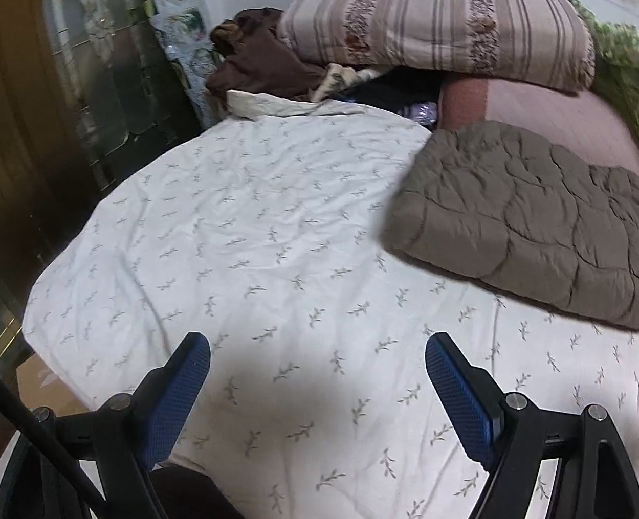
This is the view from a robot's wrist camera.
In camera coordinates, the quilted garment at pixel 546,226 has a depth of 0.282 meters.
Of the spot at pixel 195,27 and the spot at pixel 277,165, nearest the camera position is the spot at pixel 277,165.
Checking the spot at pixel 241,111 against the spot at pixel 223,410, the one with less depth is the spot at pixel 223,410.
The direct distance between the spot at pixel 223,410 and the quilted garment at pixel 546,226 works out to 0.379 meters.
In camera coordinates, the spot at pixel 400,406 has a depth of 0.253 meters.
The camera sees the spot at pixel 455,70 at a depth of 0.568 meters.
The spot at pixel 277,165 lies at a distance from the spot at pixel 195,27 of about 0.661 meters.
